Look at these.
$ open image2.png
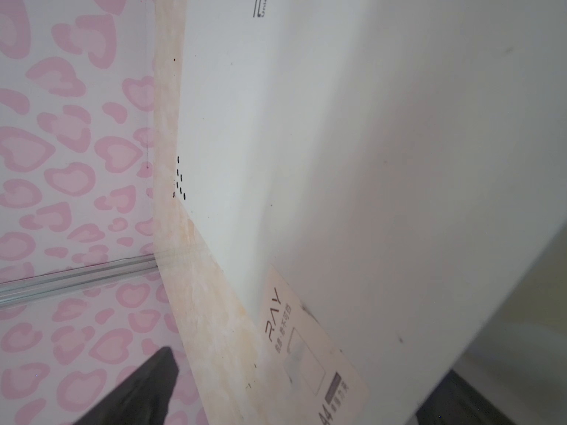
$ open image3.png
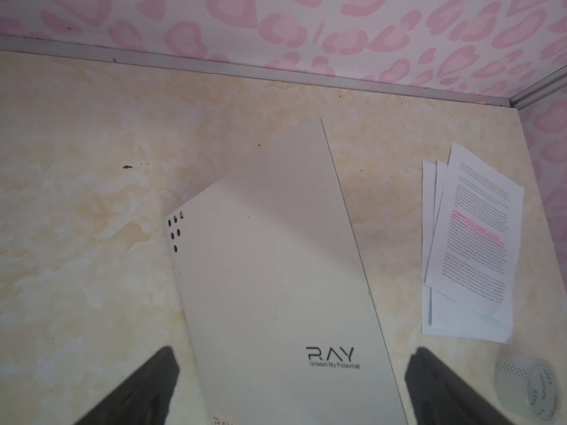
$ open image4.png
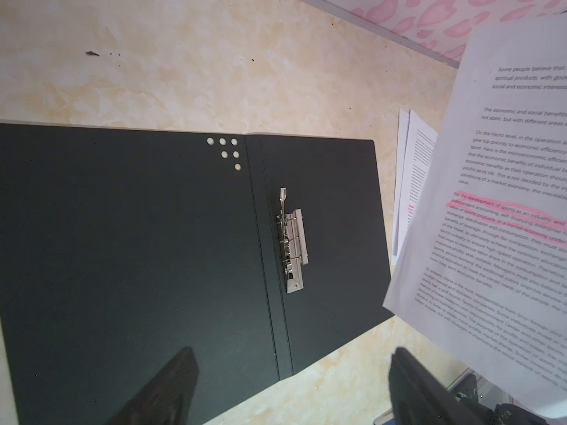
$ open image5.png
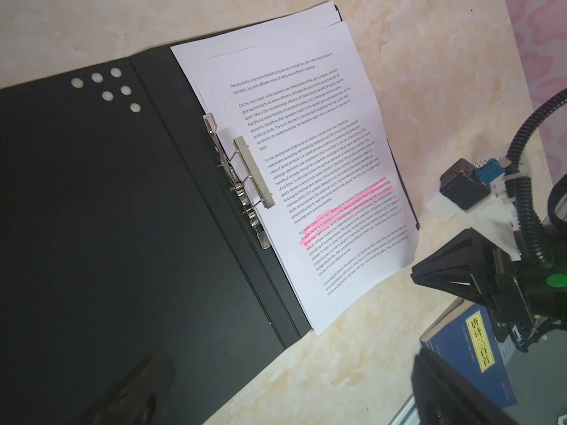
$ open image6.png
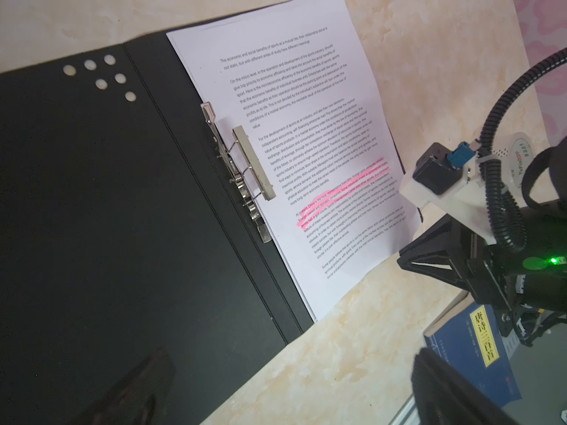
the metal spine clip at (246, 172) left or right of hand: Left.
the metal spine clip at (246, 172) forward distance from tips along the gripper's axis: 18.2 cm.
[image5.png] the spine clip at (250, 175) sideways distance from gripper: Left by 3.9 cm.
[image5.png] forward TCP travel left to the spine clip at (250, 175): 17.7 cm.
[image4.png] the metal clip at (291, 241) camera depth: 33.0 cm.
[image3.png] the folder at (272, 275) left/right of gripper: Left.
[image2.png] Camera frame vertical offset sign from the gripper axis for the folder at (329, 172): Up.
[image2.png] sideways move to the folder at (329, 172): Right by 1.7 cm.
